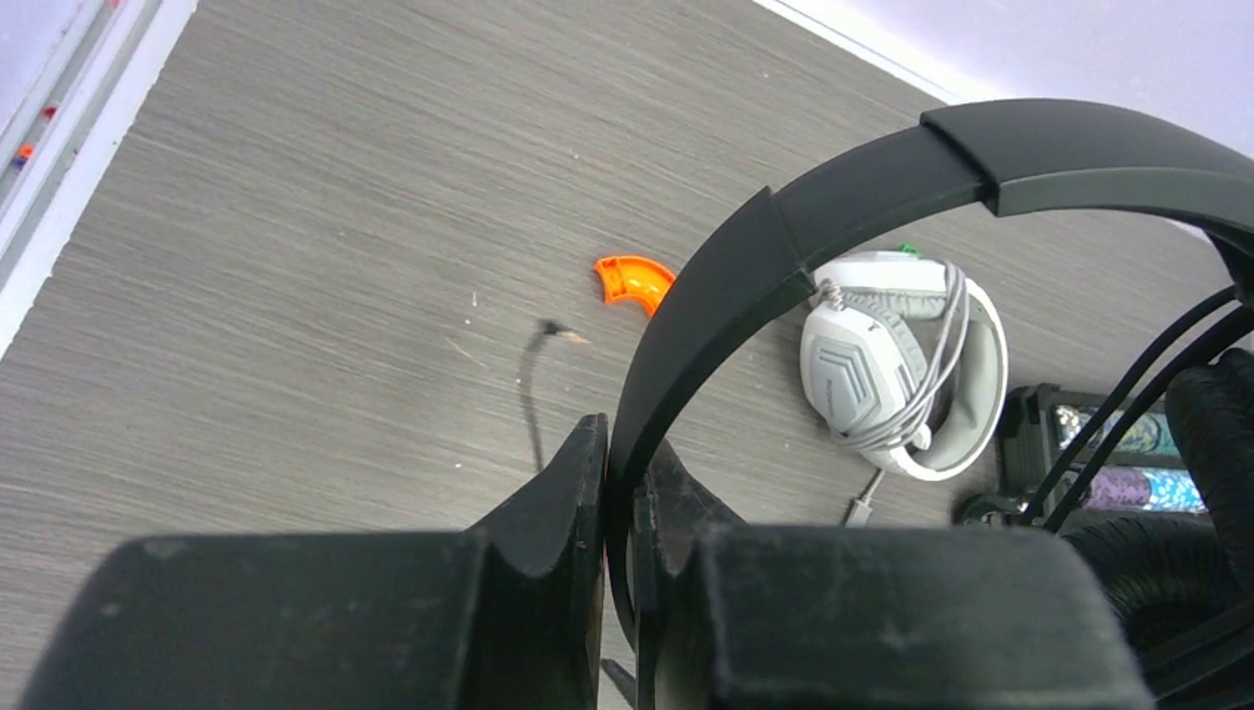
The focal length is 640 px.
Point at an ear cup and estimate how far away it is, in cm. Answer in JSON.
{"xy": [902, 336], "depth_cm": 45.4}
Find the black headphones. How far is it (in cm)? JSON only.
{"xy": [1025, 156], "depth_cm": 8.3}
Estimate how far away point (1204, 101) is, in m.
0.615
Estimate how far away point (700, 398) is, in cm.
50.9
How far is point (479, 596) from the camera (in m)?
0.040
